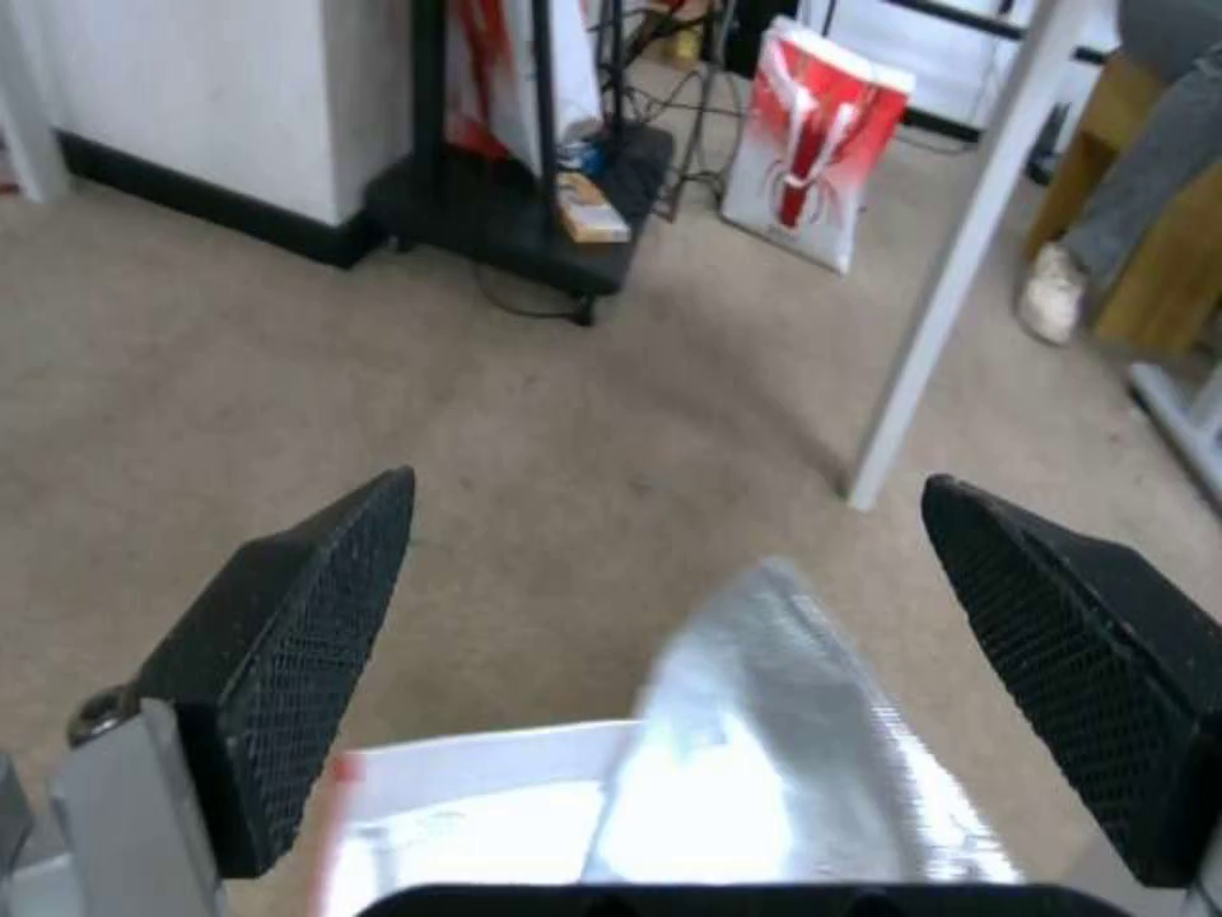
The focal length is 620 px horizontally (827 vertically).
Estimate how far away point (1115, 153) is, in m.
1.461
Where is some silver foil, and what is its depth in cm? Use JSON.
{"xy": [834, 787], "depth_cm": 23.8}
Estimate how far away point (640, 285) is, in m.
1.107
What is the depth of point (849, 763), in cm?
23.7
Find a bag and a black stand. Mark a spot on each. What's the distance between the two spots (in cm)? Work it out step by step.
Bag: pixel (825, 112), depth ≈ 120.6 cm
Black stand: pixel (452, 199), depth ≈ 99.7 cm
Difference in the image plane ≈ 70.3 cm
Depth difference = 120.6 - 99.7 = 20.9 cm
Straight-line distance = √(difference in the image plane² + depth difference²) = √(70.3² + 20.9²) = 73.3 cm
